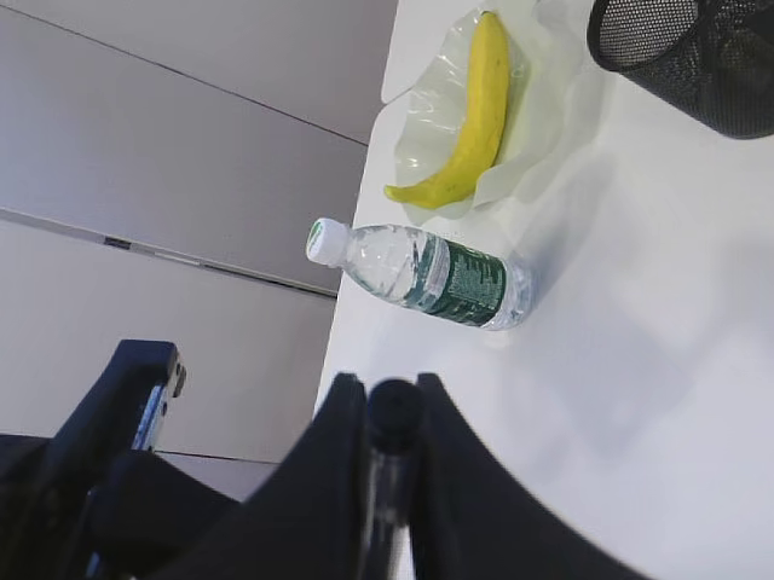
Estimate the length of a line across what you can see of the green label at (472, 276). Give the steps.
Physical size ≈ 5.6 cm
Endpoints: (460, 322), (480, 252)
Apparent size = sqrt((480 - 460)^2 + (322 - 252)^2) = 73 px
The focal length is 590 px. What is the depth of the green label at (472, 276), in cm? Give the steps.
Depth = focal length * physical size / apparent size = 590 * 5.6 / 73 = 45.3 cm
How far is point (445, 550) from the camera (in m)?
0.064
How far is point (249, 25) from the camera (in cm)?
132.6
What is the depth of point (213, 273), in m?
1.231
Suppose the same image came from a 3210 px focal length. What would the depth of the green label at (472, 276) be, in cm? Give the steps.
Depth = focal length * physical size / apparent size = 3210 * 5.6 / 73 = 246.2 cm
